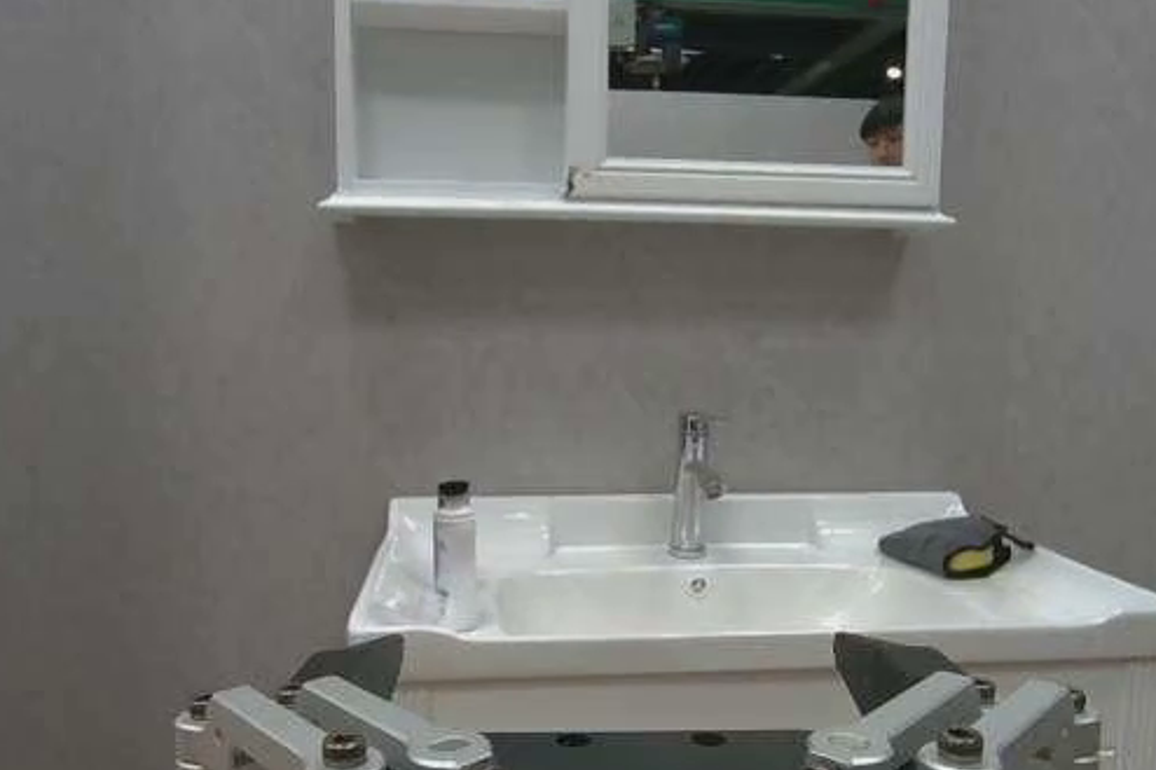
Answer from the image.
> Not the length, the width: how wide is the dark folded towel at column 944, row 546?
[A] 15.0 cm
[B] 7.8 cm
B
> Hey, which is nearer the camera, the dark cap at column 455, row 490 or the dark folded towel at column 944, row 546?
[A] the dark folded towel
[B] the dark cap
B
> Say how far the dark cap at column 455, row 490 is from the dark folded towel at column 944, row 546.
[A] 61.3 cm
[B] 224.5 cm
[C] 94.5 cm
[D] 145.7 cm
A
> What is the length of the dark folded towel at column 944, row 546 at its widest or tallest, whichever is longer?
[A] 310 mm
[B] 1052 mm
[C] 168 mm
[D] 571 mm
C
